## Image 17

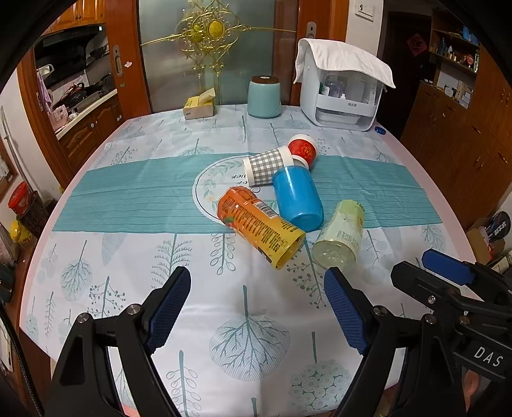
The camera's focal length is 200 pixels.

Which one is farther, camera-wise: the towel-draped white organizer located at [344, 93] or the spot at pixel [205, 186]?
the towel-draped white organizer located at [344, 93]
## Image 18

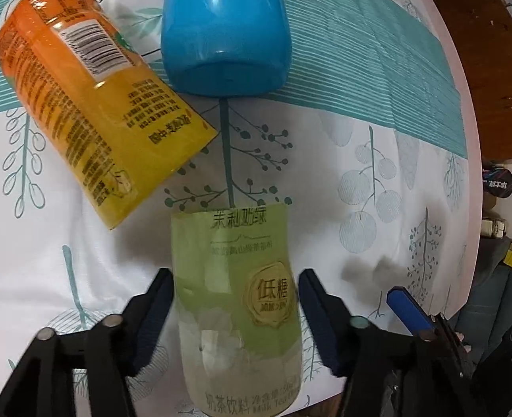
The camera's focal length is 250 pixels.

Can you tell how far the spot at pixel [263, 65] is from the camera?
around 9.7 cm
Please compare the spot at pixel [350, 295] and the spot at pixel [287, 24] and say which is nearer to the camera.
the spot at pixel [287, 24]
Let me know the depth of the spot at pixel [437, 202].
around 23.8 cm
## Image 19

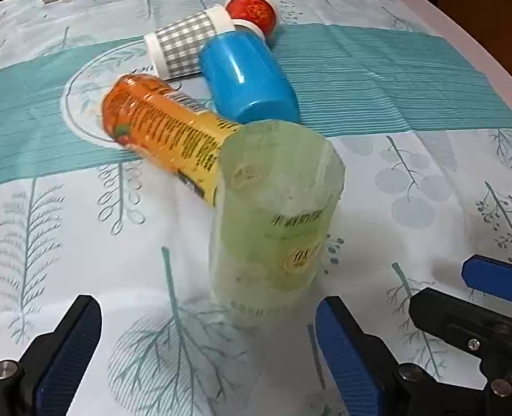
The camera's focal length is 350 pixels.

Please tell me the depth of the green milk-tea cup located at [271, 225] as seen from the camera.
around 13.7 cm
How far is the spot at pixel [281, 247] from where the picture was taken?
around 14.7 cm
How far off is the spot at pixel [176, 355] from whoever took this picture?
around 19.4 cm
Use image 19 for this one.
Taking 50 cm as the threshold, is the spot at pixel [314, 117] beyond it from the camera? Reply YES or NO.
NO
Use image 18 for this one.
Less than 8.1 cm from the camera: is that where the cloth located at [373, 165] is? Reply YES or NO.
NO
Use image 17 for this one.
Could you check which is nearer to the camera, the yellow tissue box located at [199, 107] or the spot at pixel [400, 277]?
the spot at pixel [400, 277]
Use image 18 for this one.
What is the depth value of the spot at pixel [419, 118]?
around 21.9 cm
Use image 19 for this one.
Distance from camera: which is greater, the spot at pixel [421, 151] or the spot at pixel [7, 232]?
the spot at pixel [421, 151]
